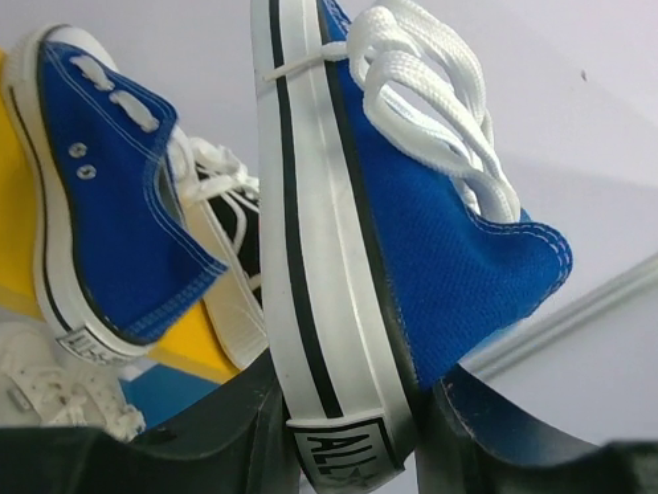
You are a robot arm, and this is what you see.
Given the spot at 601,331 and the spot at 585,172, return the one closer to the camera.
The spot at 585,172

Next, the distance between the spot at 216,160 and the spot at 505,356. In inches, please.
Approx. 24.8 inches

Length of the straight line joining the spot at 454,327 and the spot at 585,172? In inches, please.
Approx. 27.5 inches

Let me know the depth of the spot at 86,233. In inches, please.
Approx. 9.8 inches

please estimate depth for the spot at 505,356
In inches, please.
Approx. 33.8 inches

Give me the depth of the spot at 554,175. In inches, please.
Approx. 27.5 inches

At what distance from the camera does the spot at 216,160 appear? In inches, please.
Approx. 17.4 inches

